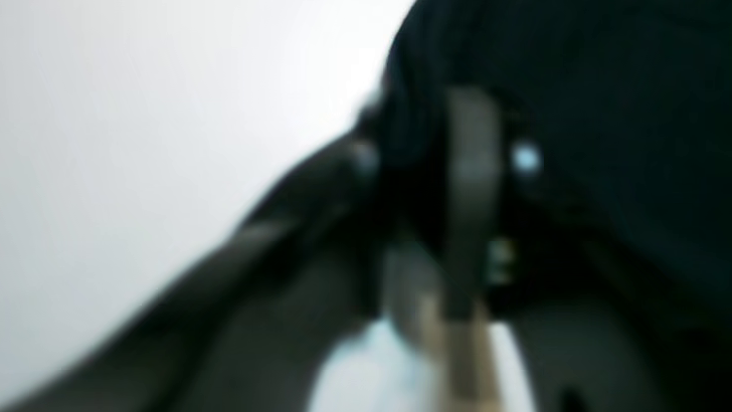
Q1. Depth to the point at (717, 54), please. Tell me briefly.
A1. The camera is 5.5 in from the point at (717, 54).

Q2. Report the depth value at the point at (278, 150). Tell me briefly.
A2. About 4.8 in.

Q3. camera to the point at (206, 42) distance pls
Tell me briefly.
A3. The camera is 5.0 in from the point at (206, 42).

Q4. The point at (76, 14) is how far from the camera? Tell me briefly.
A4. Around 4.9 in.

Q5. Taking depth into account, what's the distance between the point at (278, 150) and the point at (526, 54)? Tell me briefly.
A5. My estimate is 2.6 in.

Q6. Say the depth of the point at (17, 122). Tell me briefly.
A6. About 4.8 in from the camera.

